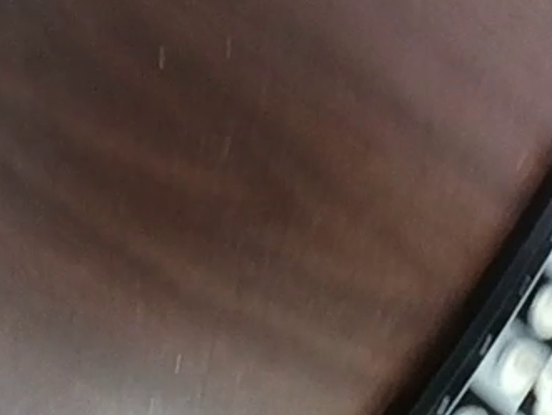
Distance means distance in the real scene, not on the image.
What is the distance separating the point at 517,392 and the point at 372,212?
0.104 m

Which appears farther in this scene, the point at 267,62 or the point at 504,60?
the point at 504,60

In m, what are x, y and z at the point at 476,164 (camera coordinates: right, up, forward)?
(0.088, 0.019, 0.237)

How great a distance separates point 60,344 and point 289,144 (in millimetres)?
115

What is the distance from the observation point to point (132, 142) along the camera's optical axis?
201 millimetres

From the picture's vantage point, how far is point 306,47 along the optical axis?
218mm

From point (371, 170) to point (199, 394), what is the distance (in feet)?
0.364

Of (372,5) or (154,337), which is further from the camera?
(372,5)

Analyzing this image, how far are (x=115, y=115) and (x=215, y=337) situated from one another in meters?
0.089

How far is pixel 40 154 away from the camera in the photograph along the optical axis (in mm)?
192

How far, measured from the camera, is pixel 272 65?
21.4 cm

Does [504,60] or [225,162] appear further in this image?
[504,60]

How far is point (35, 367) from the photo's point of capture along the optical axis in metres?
0.190

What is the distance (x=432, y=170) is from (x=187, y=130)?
0.103 m

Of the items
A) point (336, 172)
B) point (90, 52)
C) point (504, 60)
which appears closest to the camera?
point (90, 52)

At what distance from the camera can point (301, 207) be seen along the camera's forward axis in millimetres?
216

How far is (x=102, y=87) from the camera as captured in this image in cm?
19.8

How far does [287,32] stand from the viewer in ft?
0.709

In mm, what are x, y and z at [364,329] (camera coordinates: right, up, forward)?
(35, -49, 222)

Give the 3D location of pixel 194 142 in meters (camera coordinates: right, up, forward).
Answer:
(-0.030, 0.024, 0.206)

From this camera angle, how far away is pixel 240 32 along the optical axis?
0.693ft

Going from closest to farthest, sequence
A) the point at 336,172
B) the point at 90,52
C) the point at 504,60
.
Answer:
the point at 90,52
the point at 336,172
the point at 504,60

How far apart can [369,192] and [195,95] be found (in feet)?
0.257
